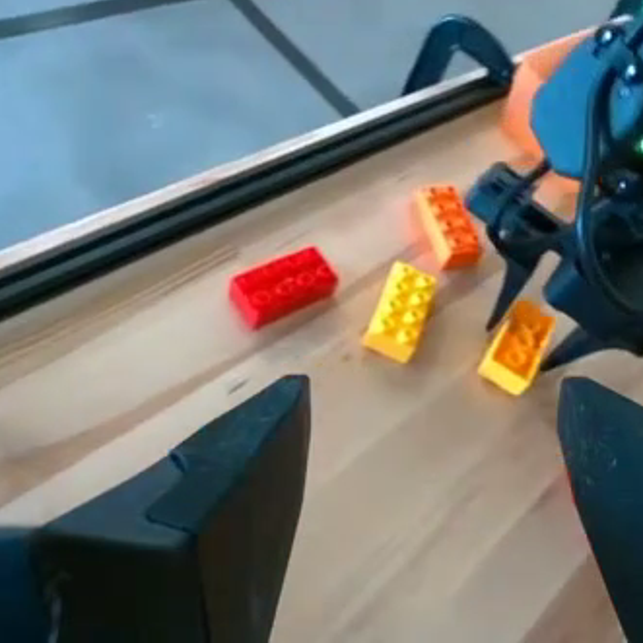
To touch the red block located at <292, 282> and then the orange brick located at <451, 234>, should the gripper travel to the right or left?
a) left b) right
b)
If the camera image is displayed rotated a half-turn, which side, right or left, would the yellow brick located at <395, 329> be on relative to the red block located at <292, 282>?
a) left b) right
a)
In a top-bottom mirrored copy of this photo, which side shows the orange brick located at <451, 234>, left or right?
a) left b) right
b)
